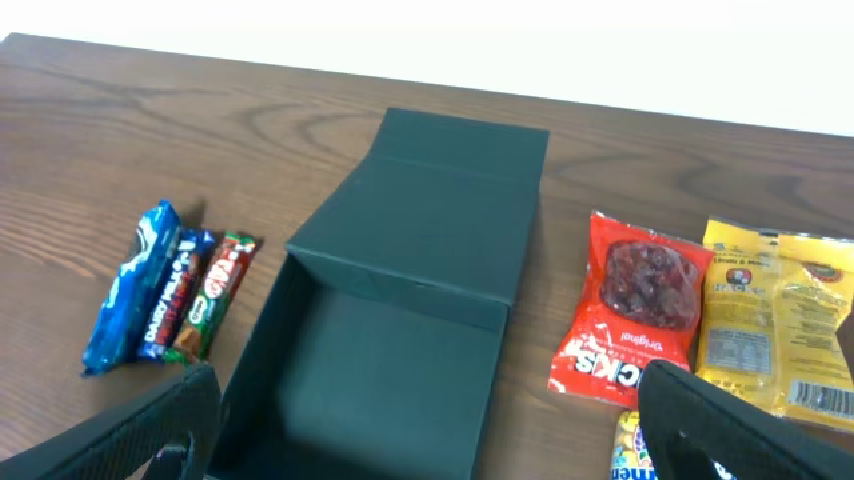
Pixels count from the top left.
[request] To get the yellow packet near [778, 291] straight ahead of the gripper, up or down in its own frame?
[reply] down
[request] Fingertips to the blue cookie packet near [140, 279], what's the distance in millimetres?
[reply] approximately 434 mm
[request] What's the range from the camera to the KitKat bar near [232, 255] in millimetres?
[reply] approximately 449 mm
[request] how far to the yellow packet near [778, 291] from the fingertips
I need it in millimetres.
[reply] approximately 394 mm
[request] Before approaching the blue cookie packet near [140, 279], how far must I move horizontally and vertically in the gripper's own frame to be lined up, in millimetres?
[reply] 282 mm to the left / 143 mm down
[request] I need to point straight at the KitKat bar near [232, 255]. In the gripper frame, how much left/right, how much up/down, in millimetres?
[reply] 200 mm to the left / 132 mm down
